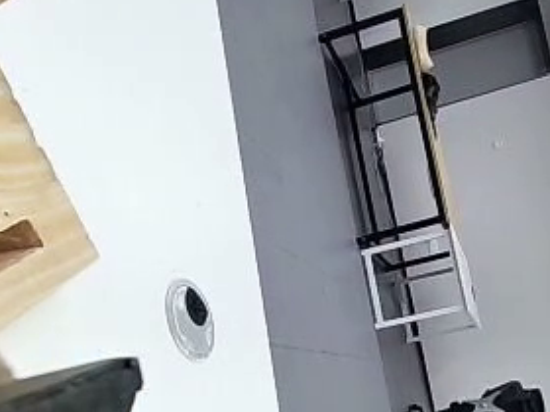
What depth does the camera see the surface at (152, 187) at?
~14.4 in.
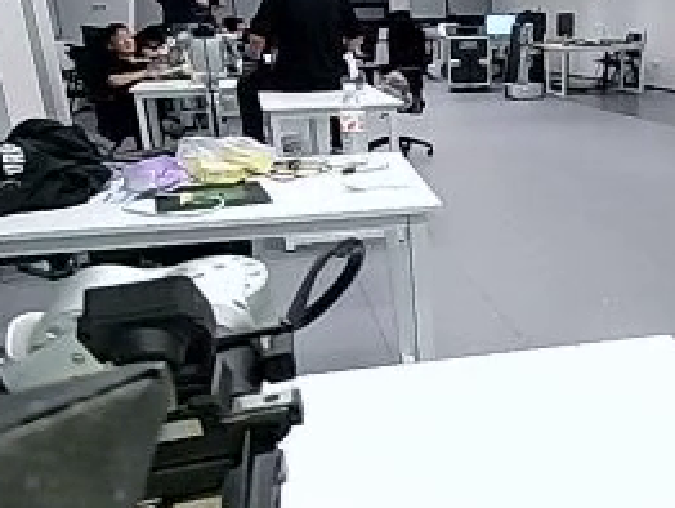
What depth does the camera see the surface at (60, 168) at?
~66.4 in.
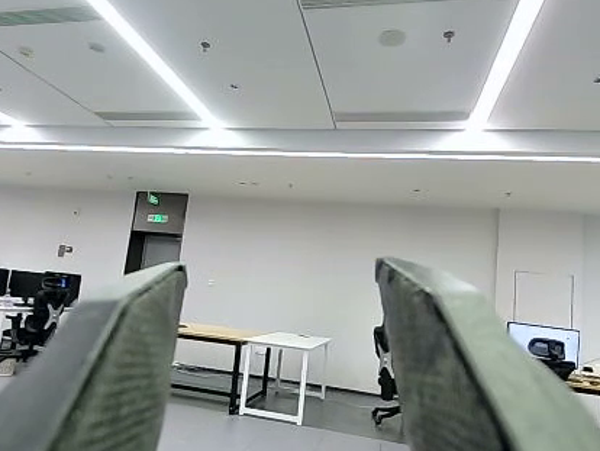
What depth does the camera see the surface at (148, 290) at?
~3.1 in.
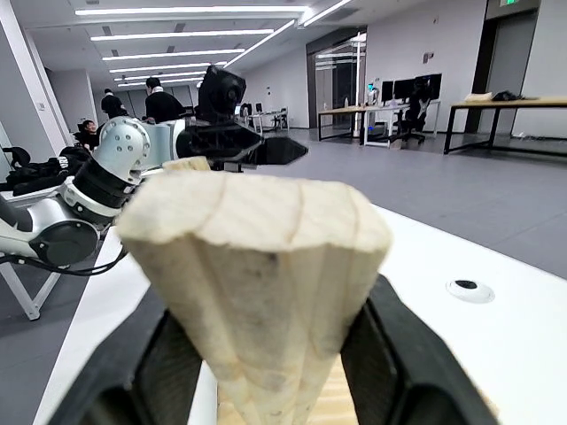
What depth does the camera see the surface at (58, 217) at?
~13.2 in.
